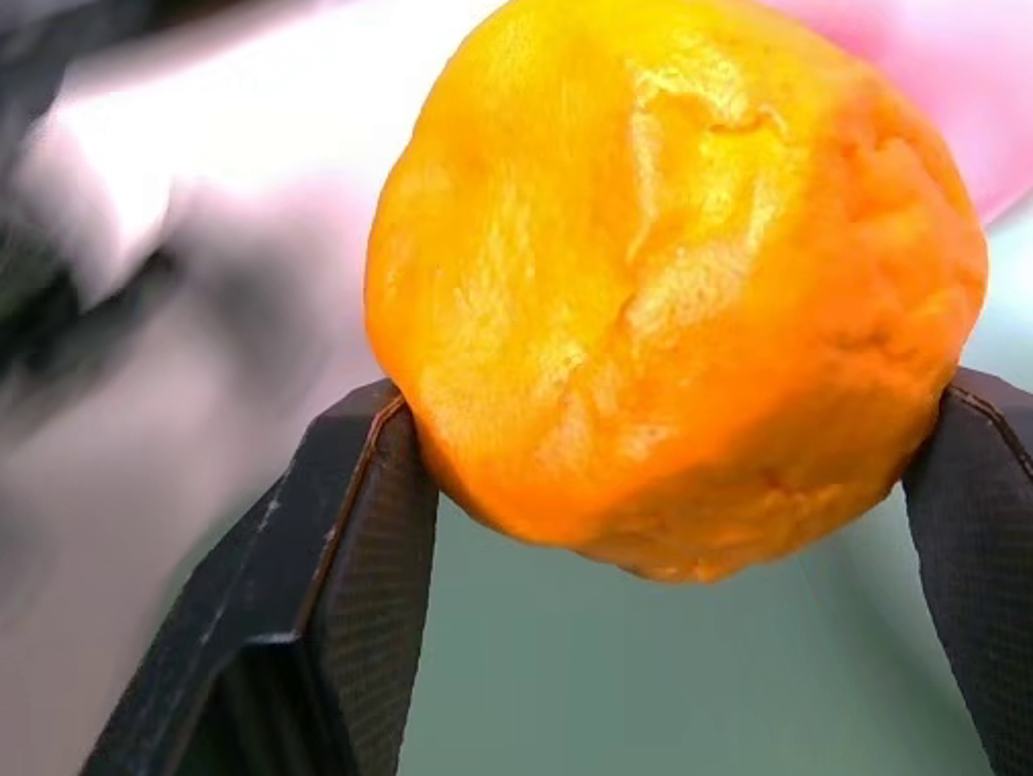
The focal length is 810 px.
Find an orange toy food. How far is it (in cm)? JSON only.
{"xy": [674, 288], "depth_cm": 6.9}
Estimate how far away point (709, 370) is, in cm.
6.7
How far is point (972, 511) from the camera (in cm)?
7.8
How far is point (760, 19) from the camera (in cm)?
7.8
